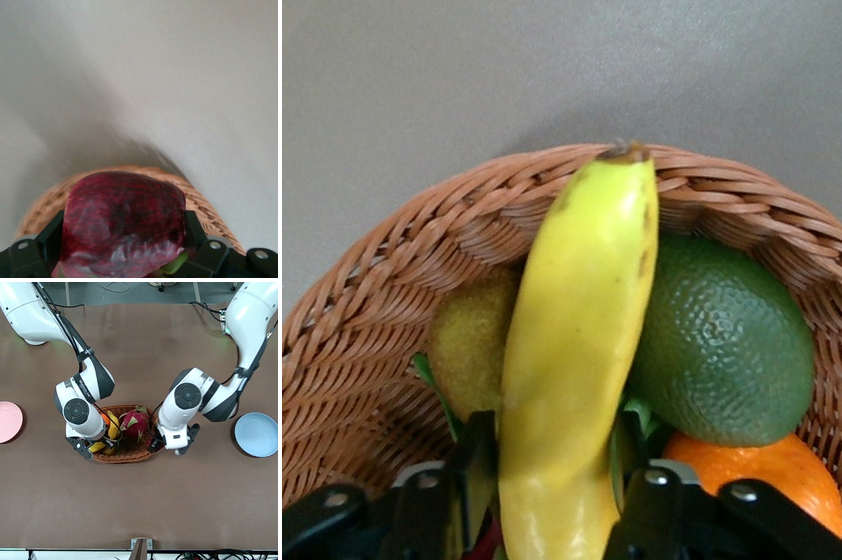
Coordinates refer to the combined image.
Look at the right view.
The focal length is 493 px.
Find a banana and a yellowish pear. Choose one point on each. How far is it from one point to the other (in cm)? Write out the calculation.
Banana: at (575, 305), depth ~ 12.7 cm
Yellowish pear: at (466, 337), depth ~ 17.1 cm
Gap across the image ~ 4.2 cm
Depth gap = 17.1 - 12.7 = 4.4 cm
Total distance = sqrt(gap across the image**2 + depth gap**2) = sqrt(4.2**2 + 4.4**2) = 6.1 cm
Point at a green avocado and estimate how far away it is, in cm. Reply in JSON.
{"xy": [723, 337], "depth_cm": 15.2}
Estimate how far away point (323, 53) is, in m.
0.206
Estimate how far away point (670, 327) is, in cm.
15.4
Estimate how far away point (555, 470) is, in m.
0.140
